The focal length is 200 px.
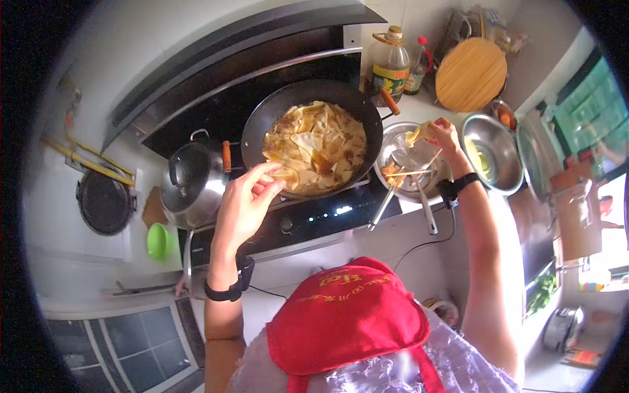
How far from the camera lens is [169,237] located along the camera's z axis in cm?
59.0

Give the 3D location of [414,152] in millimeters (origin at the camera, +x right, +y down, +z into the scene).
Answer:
(294, -187, 660)

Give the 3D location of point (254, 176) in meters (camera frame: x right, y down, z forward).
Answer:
(-0.113, -0.043, 0.281)

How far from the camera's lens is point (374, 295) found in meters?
0.300

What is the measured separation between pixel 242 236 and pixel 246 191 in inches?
2.54

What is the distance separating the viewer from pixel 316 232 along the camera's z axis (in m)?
0.654

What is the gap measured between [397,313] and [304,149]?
517 millimetres

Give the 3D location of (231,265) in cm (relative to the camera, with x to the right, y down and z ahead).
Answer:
(-15.3, 9.1, 27.2)

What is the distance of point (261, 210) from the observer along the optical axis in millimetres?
281

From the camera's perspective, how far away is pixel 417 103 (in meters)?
0.839

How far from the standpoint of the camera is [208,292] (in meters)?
0.262

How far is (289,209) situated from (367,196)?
0.266m

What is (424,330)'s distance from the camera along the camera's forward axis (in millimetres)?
202

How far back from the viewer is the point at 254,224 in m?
0.275

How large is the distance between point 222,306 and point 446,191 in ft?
1.675

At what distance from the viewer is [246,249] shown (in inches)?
25.34
